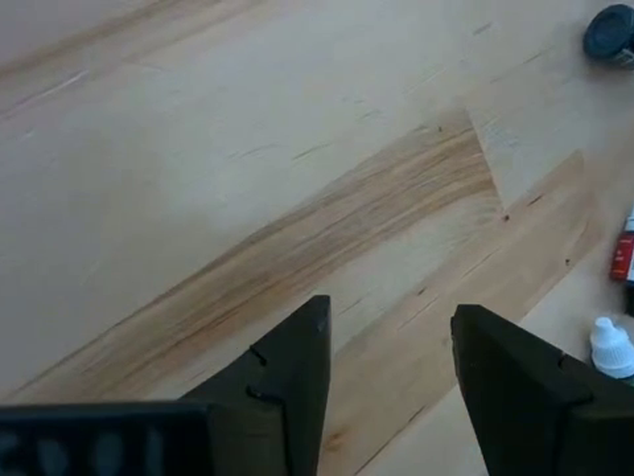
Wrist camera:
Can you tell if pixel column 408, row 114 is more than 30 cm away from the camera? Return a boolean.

false

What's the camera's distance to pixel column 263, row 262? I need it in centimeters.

11.5

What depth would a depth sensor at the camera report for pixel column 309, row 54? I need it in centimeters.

11.3

